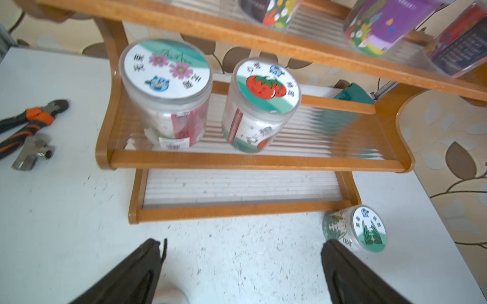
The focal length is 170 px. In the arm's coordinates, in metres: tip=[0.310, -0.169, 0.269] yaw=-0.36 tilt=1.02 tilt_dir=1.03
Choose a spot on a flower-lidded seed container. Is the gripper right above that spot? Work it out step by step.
Flower-lidded seed container: at (166, 68)
Going straight down, the gripper lands at: (202, 253)
Offset right in the image ≈ -0.071 m
Offset up in the image ≈ 0.141 m
Image right, in the arm's axes = (cos(yaw), sin(yaw)) = (cos(-0.36), sin(-0.36)) = (0.936, -0.352)
Image up, in the arm's axes = (-sin(yaw), cos(yaw)) = (0.352, 0.936)
Move = offset right × image right + offset up × image up = -0.071 × (0.936, -0.352) + 0.141 × (0.352, 0.936) = (-0.017, 0.157) m
Target = tip + move = (0.310, -0.169) + (-0.017, 0.157) = (0.293, -0.012) m
Distance to move = √((-0.017)² + 0.157²) = 0.158 m
Lined up (within 0.02 m)? 0.158 ≥ 0.02, so no
